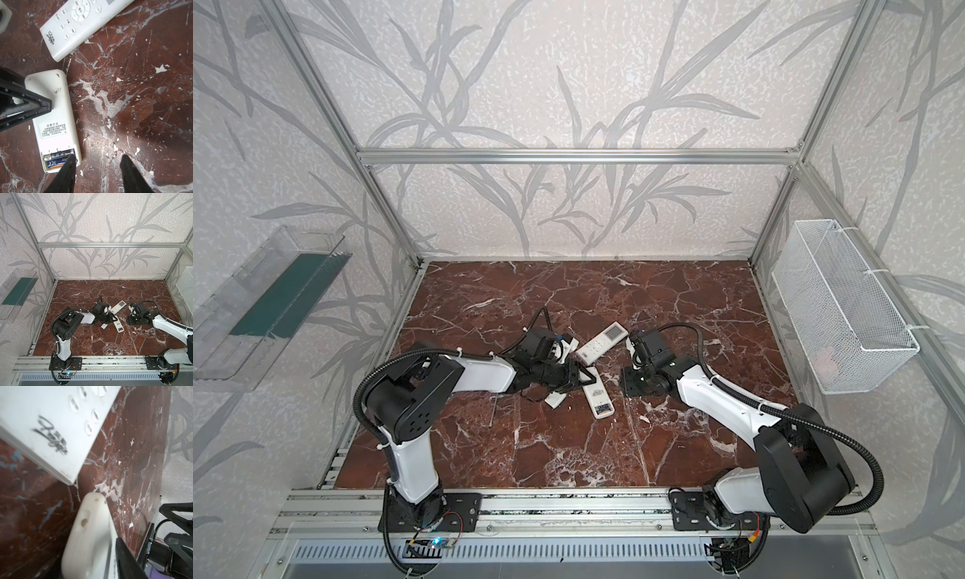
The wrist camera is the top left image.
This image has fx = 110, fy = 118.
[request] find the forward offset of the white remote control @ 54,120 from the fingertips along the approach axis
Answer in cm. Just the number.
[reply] 6.0
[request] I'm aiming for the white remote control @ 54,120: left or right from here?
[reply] left
